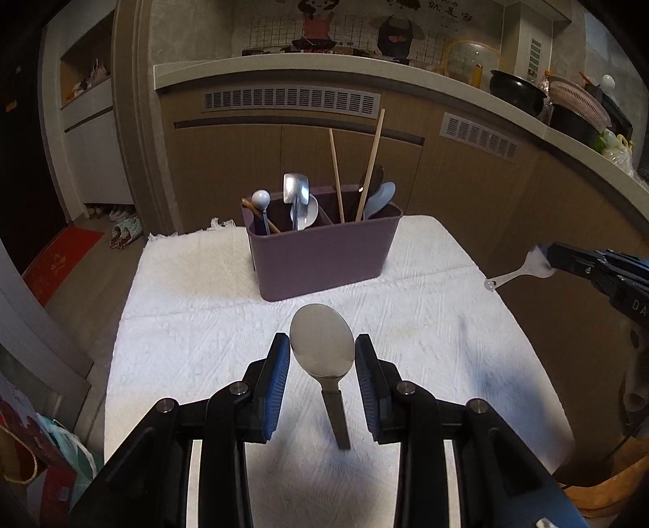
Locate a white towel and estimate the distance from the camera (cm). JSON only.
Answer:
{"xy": [195, 309], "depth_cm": 29.3}

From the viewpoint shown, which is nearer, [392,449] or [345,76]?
[392,449]

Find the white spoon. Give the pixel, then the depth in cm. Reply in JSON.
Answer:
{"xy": [537, 265], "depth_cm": 14.6}

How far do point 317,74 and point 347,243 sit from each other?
23.68 inches

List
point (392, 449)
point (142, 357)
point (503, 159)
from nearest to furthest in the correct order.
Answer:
1. point (392, 449)
2. point (142, 357)
3. point (503, 159)

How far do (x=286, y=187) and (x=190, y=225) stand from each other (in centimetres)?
95.2

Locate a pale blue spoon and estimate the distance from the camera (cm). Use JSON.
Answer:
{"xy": [381, 197], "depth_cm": 31.5}

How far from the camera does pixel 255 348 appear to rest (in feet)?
0.878

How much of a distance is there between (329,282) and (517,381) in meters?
0.307

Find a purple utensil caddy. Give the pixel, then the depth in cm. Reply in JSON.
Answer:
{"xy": [325, 252], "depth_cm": 28.7}

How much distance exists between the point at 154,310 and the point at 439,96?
2.723 feet

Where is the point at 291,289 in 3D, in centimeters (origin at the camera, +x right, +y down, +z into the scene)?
(-4.0, 1.6, 31.2)

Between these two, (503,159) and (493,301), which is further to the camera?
(503,159)

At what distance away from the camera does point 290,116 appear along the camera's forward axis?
656 mm

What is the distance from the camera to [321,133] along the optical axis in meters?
0.683

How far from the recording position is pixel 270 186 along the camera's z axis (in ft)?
2.772

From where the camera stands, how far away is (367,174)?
0.309m

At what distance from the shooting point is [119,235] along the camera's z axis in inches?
44.19

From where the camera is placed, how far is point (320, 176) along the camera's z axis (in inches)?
30.98

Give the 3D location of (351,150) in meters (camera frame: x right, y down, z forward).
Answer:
(0.089, -0.393, 0.705)

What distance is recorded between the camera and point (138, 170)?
0.708 metres

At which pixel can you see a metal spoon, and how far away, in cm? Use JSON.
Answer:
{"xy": [323, 339], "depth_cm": 11.9}
